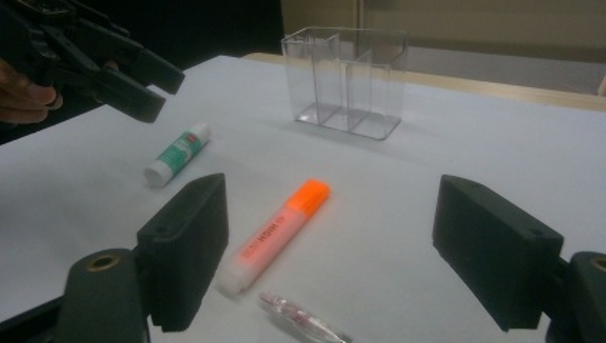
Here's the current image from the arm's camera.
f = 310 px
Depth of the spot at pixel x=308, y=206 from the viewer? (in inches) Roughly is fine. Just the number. 10
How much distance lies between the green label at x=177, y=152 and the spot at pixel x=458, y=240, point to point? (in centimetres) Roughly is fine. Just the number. 31
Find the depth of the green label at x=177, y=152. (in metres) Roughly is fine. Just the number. 0.34
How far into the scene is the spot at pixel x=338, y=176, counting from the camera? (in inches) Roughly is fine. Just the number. 12
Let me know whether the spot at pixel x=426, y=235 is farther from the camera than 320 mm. No
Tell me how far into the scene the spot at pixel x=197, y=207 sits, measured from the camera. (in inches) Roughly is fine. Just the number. 3
